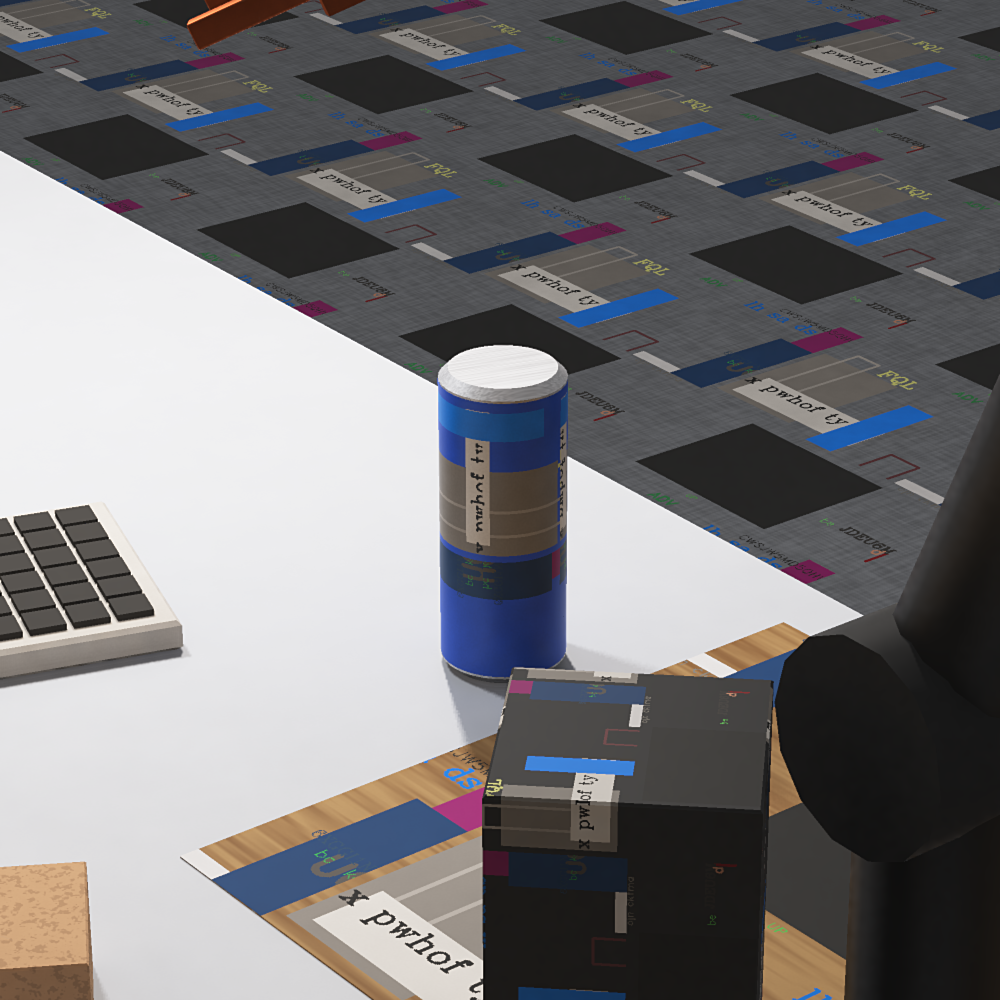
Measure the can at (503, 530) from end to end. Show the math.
Real size ≈ 14.0 cm
Opposite edges: (503, 345), (503, 682)
Size in pixels = 682 − 345 = 337 px
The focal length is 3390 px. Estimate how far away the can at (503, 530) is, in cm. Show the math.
Distance = focal length × real size / size in pixels = 3390 × 14.0 / 337 = 140.8 cm
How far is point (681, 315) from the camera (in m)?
3.600
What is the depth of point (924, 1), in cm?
462.5
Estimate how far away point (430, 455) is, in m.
1.623
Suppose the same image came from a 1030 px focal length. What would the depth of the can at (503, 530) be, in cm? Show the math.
Distance = focal length × real size / size in pixels = 1030 × 14.0 / 337 = 42.8 cm
